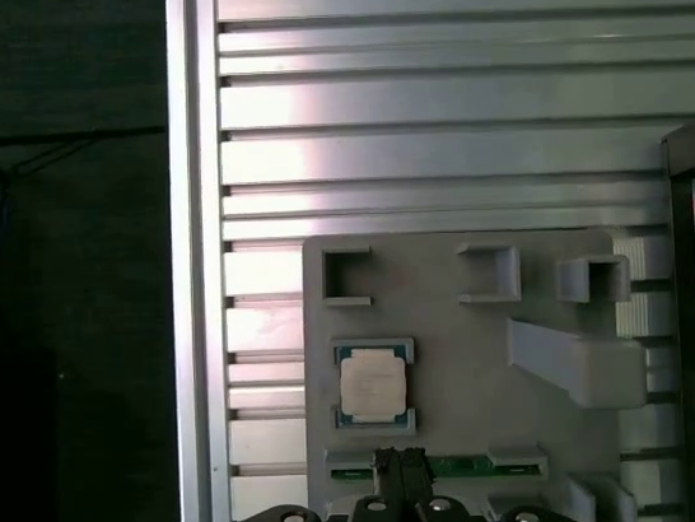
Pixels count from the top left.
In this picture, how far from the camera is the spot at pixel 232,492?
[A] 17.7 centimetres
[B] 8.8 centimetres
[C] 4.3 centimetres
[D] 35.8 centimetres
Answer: D
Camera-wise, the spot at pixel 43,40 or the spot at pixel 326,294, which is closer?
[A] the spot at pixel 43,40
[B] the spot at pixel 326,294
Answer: B
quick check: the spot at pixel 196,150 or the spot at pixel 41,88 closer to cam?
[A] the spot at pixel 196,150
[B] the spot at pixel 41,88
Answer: A
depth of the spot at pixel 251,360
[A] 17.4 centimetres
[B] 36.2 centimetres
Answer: B
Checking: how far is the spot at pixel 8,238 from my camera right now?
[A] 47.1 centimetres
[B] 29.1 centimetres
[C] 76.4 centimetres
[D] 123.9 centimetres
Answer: D
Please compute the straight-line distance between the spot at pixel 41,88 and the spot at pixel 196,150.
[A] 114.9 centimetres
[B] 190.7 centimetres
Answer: A
